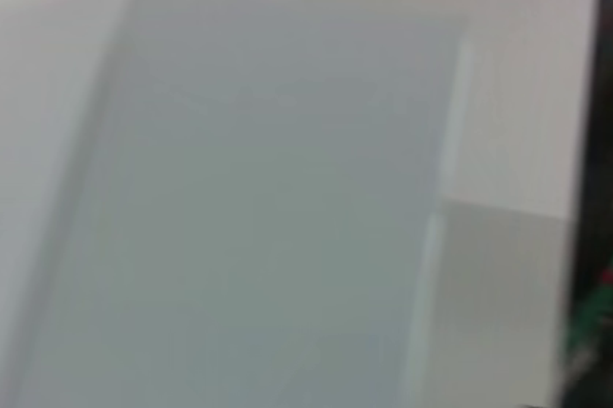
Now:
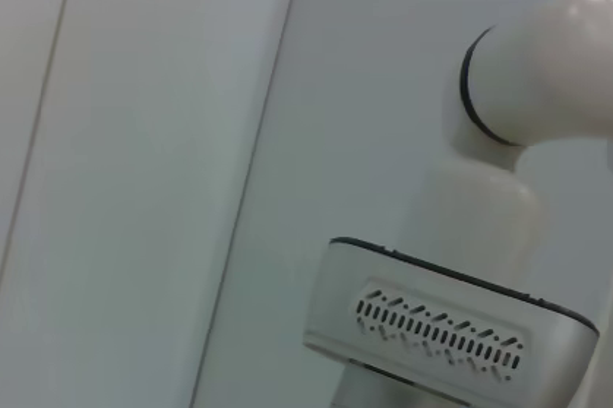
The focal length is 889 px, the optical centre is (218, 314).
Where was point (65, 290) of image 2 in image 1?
out of view
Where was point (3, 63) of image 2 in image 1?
out of view
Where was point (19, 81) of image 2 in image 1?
out of view
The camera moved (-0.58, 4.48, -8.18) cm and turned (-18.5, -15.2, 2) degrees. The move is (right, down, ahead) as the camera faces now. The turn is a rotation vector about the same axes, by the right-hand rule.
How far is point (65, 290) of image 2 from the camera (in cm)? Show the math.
In image 1: out of view, so can't triangulate
Depth by eye ~ 70.7 cm
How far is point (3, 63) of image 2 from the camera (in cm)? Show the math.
In image 1: out of view, so can't triangulate
Depth by eye ~ 57.8 cm
